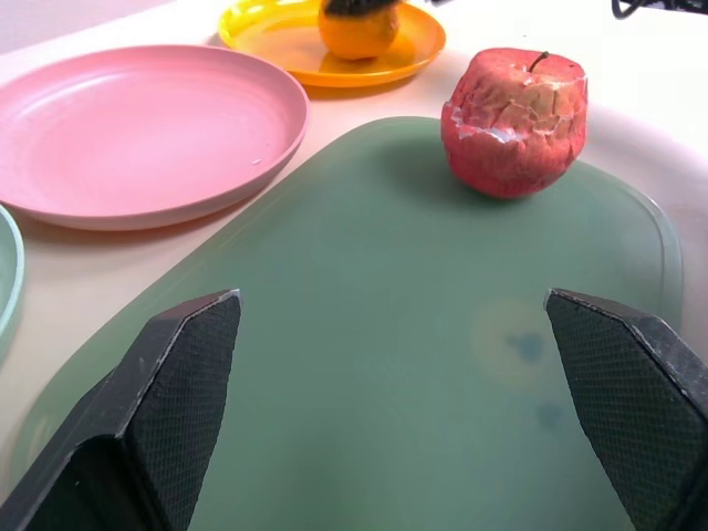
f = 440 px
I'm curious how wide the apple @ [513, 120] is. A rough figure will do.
Roughly 7 centimetres
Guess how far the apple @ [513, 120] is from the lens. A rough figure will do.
Roughly 21 centimetres
